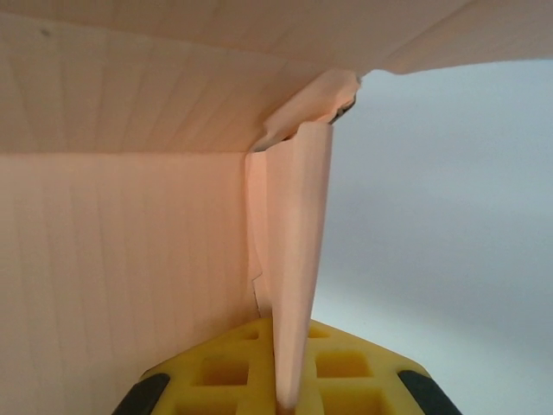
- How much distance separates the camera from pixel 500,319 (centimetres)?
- The depth is 26.0 centimetres.
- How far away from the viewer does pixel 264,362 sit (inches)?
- Somewhere near 2.7 inches.
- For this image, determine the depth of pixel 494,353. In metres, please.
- It's about 0.249 metres away.
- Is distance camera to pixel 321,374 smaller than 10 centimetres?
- Yes.
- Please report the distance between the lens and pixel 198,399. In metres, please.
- Roughly 0.059 metres.
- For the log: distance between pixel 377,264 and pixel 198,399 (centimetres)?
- About 28.0 centimetres, straight-line.
